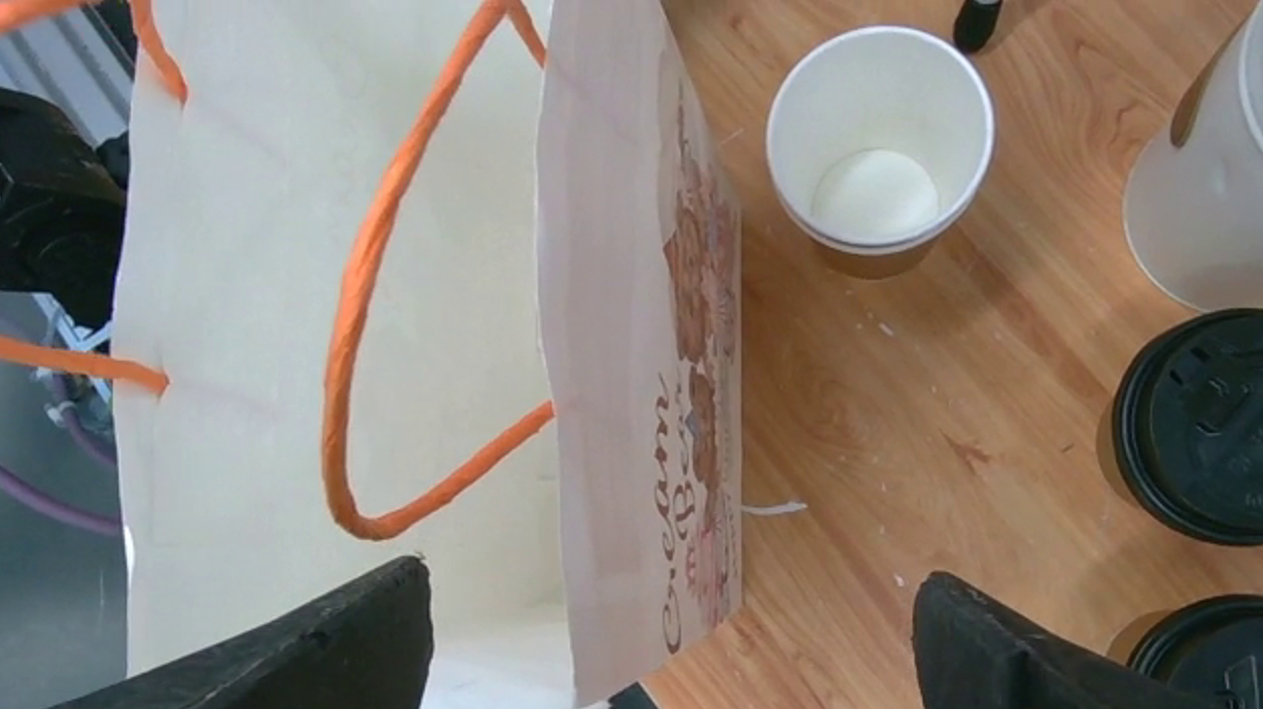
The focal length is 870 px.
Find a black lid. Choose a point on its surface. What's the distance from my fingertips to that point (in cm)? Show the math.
Where the fingertips would meet: at (669, 579), depth ≈ 14.9 cm
Black lid: at (1243, 413), depth ≈ 31.6 cm
Forward = object depth - fingertip depth = 31.6 - 14.9 = 16.7 cm
Right of the fingertips ≈ 20.5 cm
Down from the fingertips ≈ -4.0 cm
Distance = √(forward² + right² + down²) = √(16.7² + 20.5² + (-4.0)²) = 26.7 cm
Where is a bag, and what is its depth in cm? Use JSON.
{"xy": [591, 276], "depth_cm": 19.6}
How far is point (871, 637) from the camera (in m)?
0.430
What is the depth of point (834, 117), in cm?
38.5
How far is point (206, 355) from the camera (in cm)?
21.9
